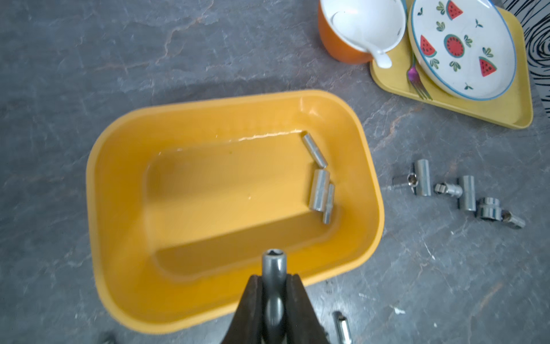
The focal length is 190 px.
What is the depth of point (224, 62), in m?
0.253
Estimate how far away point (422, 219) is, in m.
0.272
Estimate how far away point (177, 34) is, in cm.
24.7
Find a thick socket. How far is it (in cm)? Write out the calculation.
Location: (467, 201)
Edges: (466, 175), (467, 210)
Size in pixels = √((467 − 466)² + (210 − 175)²) = 35 px
Actual size ≈ 4.8 cm
Depth = focal length × actual size / size in pixels = 190 × 4.8 / 35 = 26.1 cm
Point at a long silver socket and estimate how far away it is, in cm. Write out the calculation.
Location: (314, 149)
Edges: (305, 135), (324, 168)
Size in pixels = √((324 − 305)² + (168 − 135)²) = 38 px
Actual size ≈ 4.6 cm
Depth = focal length × actual size / size in pixels = 190 × 4.6 / 38 = 23.0 cm
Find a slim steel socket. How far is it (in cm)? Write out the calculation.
Location: (421, 165)
Edges: (421, 159), (424, 195)
Size in pixels = √((424 − 421)² + (195 − 159)²) = 36 px
Actual size ≈ 4.8 cm
Depth = focal length × actual size / size in pixels = 190 × 4.8 / 36 = 25.3 cm
